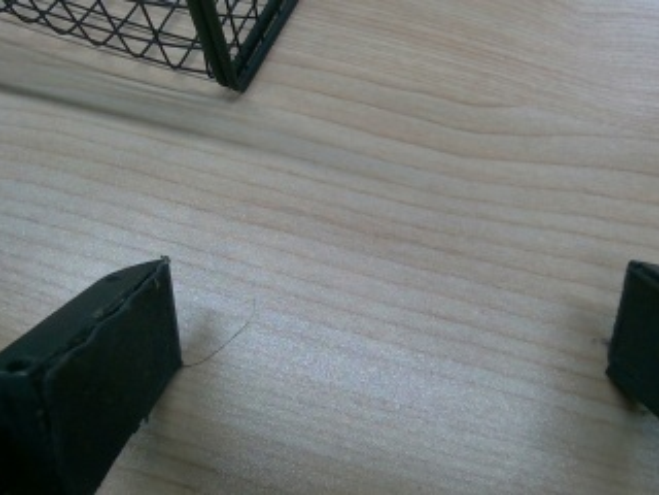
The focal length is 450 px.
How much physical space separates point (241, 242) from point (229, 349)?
26mm

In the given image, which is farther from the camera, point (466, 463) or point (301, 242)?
point (301, 242)

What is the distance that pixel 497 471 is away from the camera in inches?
3.33

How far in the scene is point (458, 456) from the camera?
0.283ft

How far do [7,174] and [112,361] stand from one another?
87 mm

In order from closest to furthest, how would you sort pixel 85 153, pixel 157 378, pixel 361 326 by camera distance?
pixel 157 378 → pixel 361 326 → pixel 85 153

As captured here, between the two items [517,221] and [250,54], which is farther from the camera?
[250,54]

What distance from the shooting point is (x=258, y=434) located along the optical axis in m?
0.090

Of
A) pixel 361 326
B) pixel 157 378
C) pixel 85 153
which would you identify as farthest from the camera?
pixel 85 153

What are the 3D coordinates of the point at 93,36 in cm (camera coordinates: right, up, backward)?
(-7.5, 6.7, -14.6)

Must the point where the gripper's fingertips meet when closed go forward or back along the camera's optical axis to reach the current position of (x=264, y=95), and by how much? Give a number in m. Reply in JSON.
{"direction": "forward", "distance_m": 0.019}

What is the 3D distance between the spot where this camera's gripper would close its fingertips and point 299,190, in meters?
0.031

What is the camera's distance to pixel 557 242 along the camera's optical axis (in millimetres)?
105

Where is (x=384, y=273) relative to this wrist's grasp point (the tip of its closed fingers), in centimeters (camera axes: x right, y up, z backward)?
(-0.2, 0.0, 0.7)

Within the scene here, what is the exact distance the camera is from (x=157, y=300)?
0.077 m

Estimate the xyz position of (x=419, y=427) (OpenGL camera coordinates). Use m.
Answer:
(0.018, -0.036, -0.089)

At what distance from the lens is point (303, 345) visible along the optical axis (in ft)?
0.321

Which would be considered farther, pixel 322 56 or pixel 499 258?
pixel 322 56

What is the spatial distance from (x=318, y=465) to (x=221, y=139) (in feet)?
0.281

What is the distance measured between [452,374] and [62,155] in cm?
11.5

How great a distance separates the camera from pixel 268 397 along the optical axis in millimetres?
94

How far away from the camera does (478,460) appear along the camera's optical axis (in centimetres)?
8.6

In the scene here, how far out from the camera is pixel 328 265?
10.6 centimetres

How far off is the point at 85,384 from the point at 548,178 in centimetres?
11.0

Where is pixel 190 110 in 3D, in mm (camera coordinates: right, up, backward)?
(-39, 39, -130)

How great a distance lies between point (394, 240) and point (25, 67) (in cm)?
12.5

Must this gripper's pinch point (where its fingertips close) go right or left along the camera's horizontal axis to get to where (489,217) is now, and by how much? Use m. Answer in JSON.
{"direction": "right", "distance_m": 0.025}
